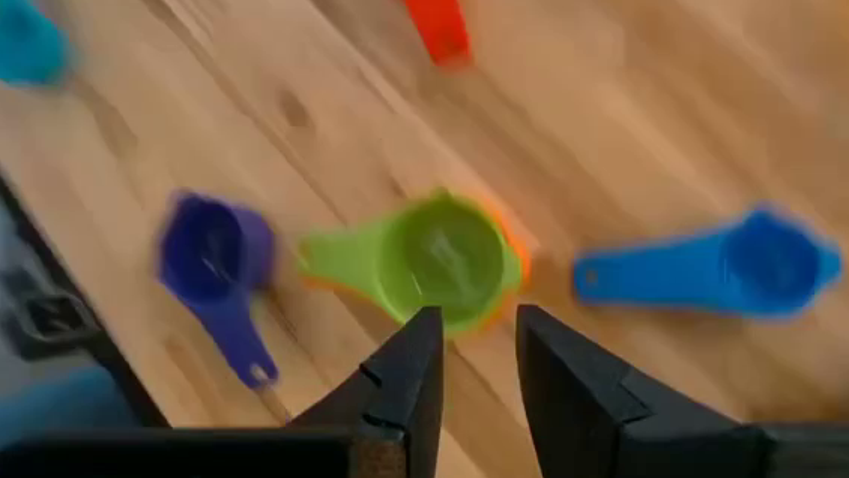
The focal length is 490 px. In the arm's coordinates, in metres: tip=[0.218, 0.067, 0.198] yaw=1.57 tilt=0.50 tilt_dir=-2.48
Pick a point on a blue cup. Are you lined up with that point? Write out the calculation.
Blue cup: pixel (752, 269)
Going straight down, the gripper lands at: (562, 280)
Error right in the picture ≈ 0.105 m
Error up in the picture ≈ 0.008 m
Picture right, in the arm's axes = (cos(yaw), sin(yaw)) = (cos(1.57), sin(1.57)) = (0.001, 1.000)
Picture up, in the arm's axes = (-sin(yaw), cos(yaw)) = (-1.000, 0.001)
Move = error right * picture right + error up * picture up = 0.105 * (0.001, 1.000) + 0.008 * (-1.000, 0.001) = (-0.008, 0.105) m
Target = tip + move = (0.218, 0.067) + (-0.008, 0.105) = (0.210, 0.172) m
Length of the move = sqrt((-0.008)^2 + 0.105^2) = 0.105 m
Lined up (within 0.02 m)? 0.105 >= 0.02, so no
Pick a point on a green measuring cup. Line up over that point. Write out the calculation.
Green measuring cup: pixel (427, 257)
Going straight down, the gripper lands at: (562, 280)
Error right in the picture ≈ -0.081 m
Error up in the picture ≈ 0.014 m
Picture right, in the arm's axes = (cos(yaw), sin(yaw)) = (cos(1.57), sin(1.57)) = (0.001, 1.000)
Picture up, in the arm's axes = (-sin(yaw), cos(yaw)) = (-1.000, 0.001)
Move = error right * picture right + error up * picture up = -0.081 * (0.001, 1.000) + 0.014 * (-1.000, 0.001) = (-0.014, -0.081) m
Target = tip + move = (0.218, 0.067) + (-0.014, -0.081) = (0.204, -0.014) m
Length of the move = sqrt((-0.014)^2 + (-0.081)^2) = 0.082 m
Lined up before moving (within 0.02 m)? 0.082 >= 0.02, so no
